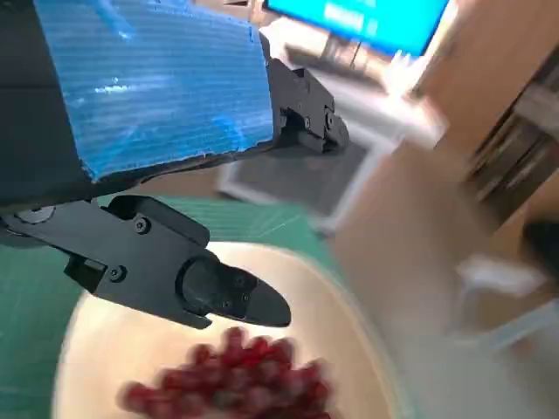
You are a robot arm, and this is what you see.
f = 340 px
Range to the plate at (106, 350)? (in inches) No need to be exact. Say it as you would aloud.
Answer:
Nine inches
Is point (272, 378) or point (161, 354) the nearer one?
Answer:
Point (272, 378)
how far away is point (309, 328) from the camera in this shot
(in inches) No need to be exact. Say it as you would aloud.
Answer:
Thirteen inches
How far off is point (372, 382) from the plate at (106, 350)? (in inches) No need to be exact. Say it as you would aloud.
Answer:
Eight inches
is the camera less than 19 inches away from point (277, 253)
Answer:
Yes
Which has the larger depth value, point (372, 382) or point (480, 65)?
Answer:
Point (480, 65)
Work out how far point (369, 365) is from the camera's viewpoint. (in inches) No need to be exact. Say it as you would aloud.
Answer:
Twelve inches
